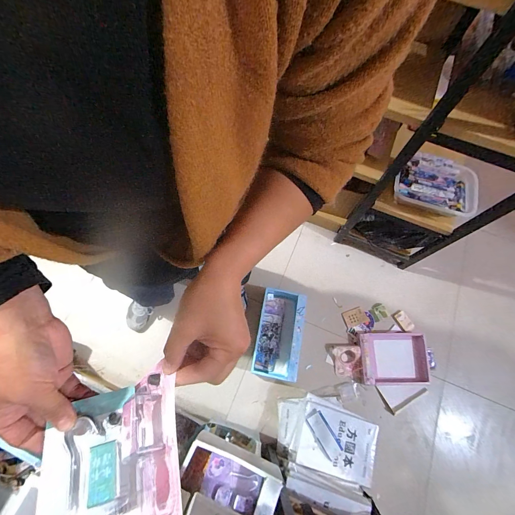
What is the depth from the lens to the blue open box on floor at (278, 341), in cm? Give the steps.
Edge pixels: (285, 291), (273, 380)
Real size across the view ≈ 36.8 cm
Apparent size = √((285 − 273)² + (380 − 291)²) = 90 px
Focal length ≈ 270 px
Depth = focal length × real size ÷ apparent size = 270 × 36.8 ÷ 90 = 110.4 cm
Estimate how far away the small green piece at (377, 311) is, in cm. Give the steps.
Edge pixels: (374, 304), (382, 319)
Real size across the view ≈ 7.9 cm
Apparent size = √((382 − 374)² + (319 − 304)²) = 17 px
Depth = focal length × real size ÷ apparent size = 270 × 7.9 ÷ 17 = 125.5 cm
